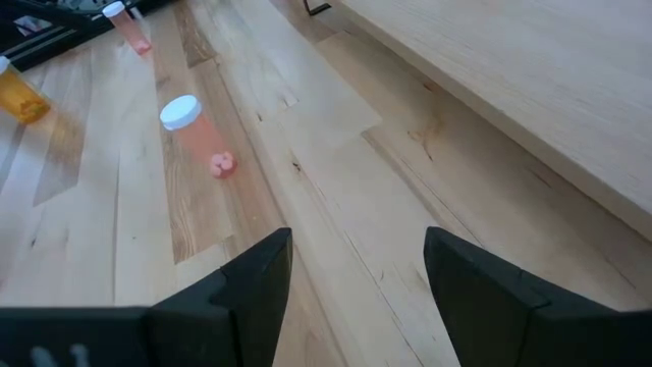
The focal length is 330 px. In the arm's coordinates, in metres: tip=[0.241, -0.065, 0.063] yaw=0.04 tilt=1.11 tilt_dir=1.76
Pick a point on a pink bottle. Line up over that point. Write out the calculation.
Pink bottle: pixel (184, 120)
Where the gripper would land: (394, 317)
Error right in the picture ≈ -0.113 m
Error up in the picture ≈ 0.116 m
Picture right, in the arm's axes = (cos(yaw), sin(yaw)) = (cos(0.04), sin(0.04)) = (0.999, 0.040)
Picture up, in the arm's axes = (-sin(yaw), cos(yaw)) = (-0.040, 0.999)
Move = error right × picture right + error up × picture up = -0.113 × (0.999, 0.040) + 0.116 × (-0.040, 0.999) = (-0.118, 0.111) m
Goal = tip + move = (0.241, -0.065) + (-0.118, 0.111) = (0.123, 0.046) m
Distance to move = √((-0.118)² + 0.111²) = 0.162 m
Lined up to begin with (within 0.02 m)? 0.162 ≥ 0.02, so no
